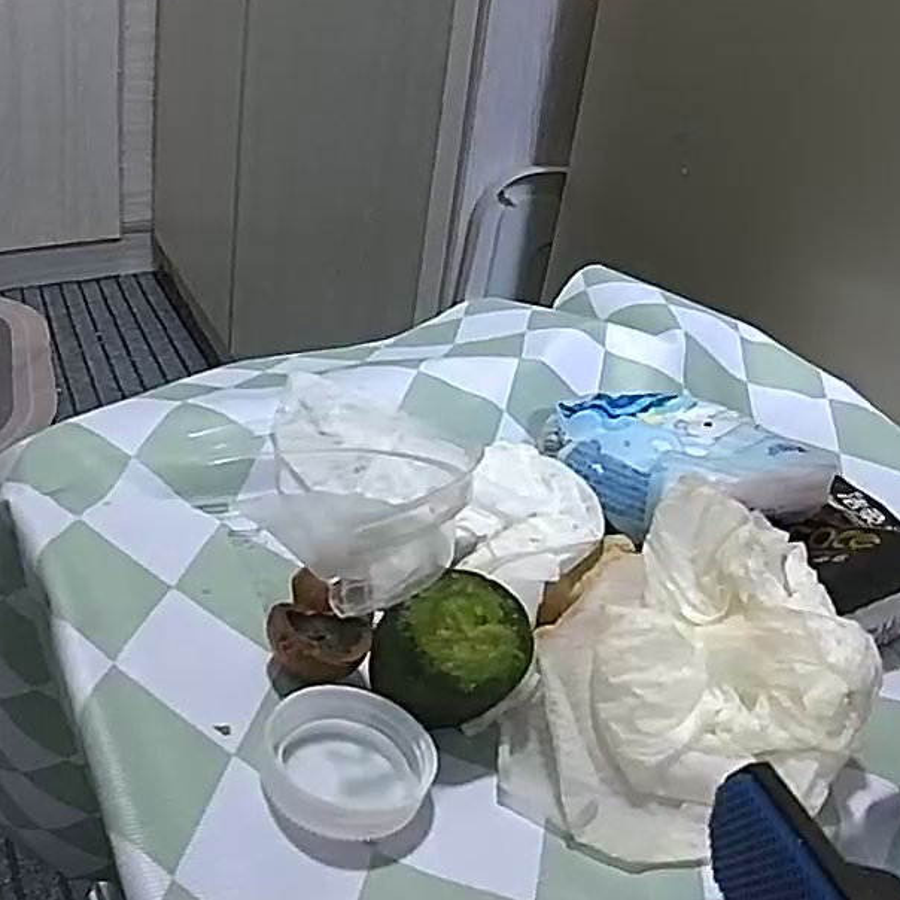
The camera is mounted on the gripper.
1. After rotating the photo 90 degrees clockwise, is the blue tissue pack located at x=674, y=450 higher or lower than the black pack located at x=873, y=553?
Higher
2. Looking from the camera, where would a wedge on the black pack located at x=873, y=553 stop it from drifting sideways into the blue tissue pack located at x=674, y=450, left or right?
Left
